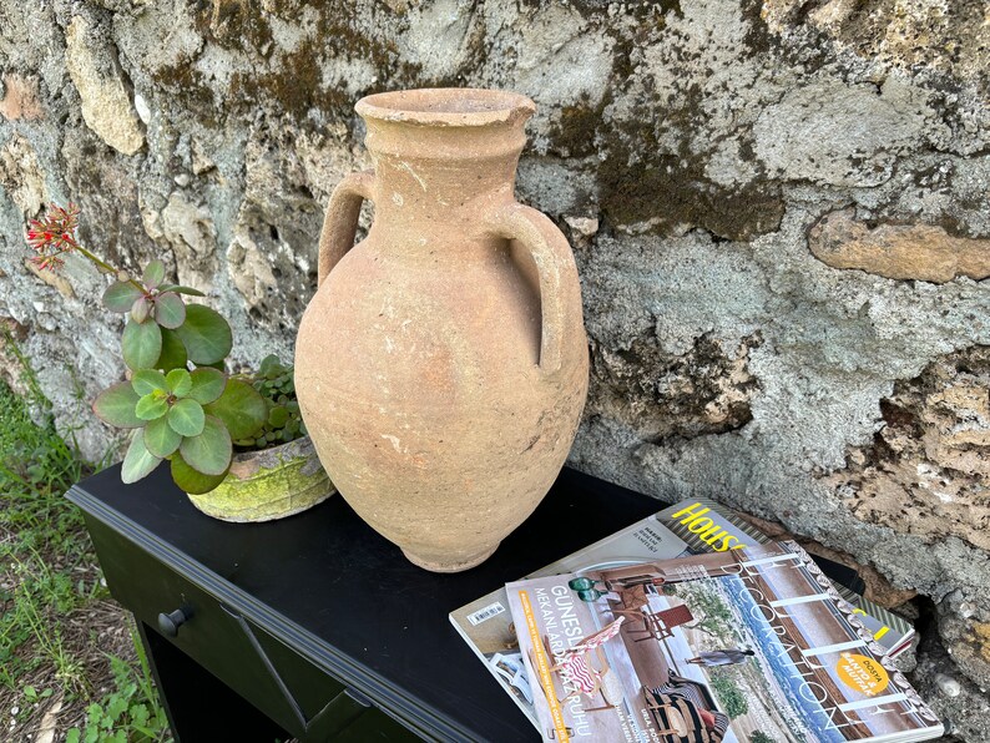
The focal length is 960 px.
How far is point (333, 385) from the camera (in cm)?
68.4
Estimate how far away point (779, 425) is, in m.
0.803
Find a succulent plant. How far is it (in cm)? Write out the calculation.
Position in the image: (165, 369)
Edge pixels: (55, 205), (225, 474)
Span in the image = sqrt((225 - 55)^2 + (474 - 205)^2) = 318 px
Real span: about 26.2 cm
Distance = focal length * real span / span in the image = 960 * 26.2 / 318 = 79.1 cm
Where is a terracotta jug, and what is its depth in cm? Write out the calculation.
Position in the image: (442, 332)
Edge pixels: (442, 92), (445, 571)
Span in the image = sqrt((445 - 442)^2 + (571 - 92)^2) = 479 px
Real span: about 33.9 cm
Distance = focal length * real span / span in the image = 960 * 33.9 / 479 = 67.9 cm
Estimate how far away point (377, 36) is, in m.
0.837
